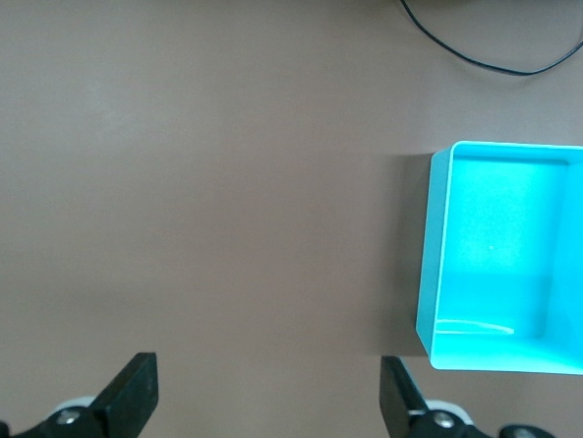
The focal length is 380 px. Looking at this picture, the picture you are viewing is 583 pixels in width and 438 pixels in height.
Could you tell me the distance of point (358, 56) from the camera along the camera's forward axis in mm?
578

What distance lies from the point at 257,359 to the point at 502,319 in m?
0.42

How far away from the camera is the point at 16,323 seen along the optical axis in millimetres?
635

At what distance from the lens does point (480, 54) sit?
1.889 feet

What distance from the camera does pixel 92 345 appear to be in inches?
25.18

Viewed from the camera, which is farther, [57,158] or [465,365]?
[57,158]

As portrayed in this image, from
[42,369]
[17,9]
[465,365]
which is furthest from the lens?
[42,369]

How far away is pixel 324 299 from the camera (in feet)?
2.06

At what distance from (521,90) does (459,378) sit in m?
0.48

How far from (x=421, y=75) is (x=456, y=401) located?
548mm

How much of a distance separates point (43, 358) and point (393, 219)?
0.63m

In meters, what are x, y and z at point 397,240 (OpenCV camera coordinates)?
(0.172, 0.035, 0.614)

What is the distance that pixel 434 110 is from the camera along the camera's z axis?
587mm

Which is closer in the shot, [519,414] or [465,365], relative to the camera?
[465,365]

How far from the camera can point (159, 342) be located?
63.8 centimetres

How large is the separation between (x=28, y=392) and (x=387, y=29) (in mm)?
840

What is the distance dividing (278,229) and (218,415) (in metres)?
0.34

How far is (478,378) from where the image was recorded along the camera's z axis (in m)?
0.64

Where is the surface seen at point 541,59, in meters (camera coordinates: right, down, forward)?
(0.383, -0.244, 0.576)

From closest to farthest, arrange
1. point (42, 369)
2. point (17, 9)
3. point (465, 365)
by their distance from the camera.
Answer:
1. point (465, 365)
2. point (17, 9)
3. point (42, 369)

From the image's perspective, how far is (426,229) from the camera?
0.60 meters

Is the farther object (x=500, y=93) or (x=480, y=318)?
(x=480, y=318)

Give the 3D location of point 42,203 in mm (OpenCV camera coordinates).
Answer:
(-398, -25, 609)
